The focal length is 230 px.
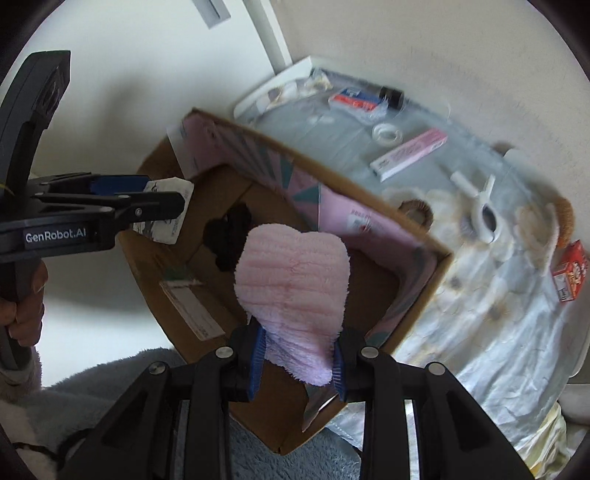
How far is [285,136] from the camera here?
0.959 ft

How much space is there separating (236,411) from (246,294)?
9.2cm

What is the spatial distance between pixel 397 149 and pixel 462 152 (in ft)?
0.317

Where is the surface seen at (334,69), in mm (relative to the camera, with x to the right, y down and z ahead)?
(77, -336, 323)

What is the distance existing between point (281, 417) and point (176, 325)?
110 mm

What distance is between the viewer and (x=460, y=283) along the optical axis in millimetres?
179

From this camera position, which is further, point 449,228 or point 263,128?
point 263,128

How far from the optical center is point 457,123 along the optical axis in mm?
227

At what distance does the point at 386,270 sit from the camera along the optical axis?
0.212m

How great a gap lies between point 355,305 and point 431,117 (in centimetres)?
28.1

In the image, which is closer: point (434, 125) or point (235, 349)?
point (235, 349)

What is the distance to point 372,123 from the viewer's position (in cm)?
26.5

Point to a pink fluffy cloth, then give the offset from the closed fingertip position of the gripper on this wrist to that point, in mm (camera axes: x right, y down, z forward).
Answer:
(291, 280), offset (-2, -23, -34)

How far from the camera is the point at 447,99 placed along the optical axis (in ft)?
0.730

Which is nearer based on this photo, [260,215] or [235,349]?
[235,349]

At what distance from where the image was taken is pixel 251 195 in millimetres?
287

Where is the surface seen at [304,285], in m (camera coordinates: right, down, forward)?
(0.005, 0.015, 0.094)

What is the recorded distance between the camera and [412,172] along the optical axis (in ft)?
0.749
